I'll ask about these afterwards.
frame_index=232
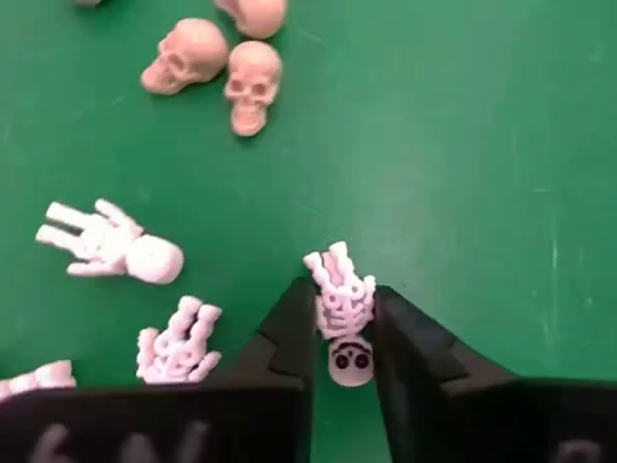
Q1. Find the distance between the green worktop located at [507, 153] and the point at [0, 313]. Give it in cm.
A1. 13.3

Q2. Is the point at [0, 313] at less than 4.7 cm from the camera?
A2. No

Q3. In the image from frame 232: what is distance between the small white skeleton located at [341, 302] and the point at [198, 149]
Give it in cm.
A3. 5.1

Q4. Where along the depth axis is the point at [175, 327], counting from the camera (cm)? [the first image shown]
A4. 9.1

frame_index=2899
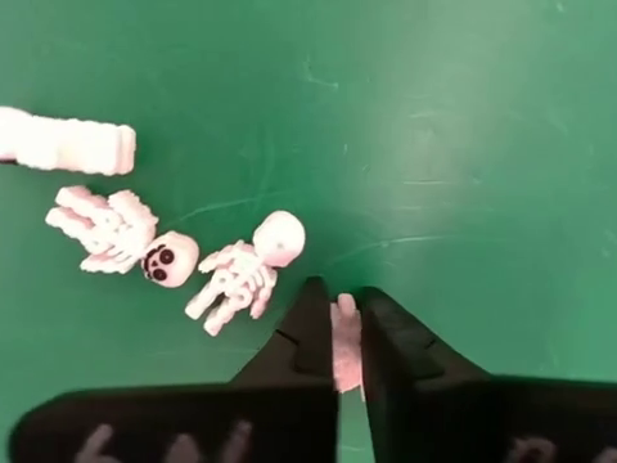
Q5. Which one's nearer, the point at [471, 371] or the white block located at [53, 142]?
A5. point at [471, 371]

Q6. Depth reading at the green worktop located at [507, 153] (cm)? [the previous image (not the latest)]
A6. 11.0

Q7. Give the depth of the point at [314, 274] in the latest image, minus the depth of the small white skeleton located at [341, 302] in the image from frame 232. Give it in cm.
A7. 2.4

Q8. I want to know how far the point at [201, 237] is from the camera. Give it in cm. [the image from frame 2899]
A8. 11.0

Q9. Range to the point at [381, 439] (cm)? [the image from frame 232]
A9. 10.2

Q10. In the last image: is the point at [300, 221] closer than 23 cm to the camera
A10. Yes

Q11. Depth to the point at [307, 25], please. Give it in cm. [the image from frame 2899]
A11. 10.3

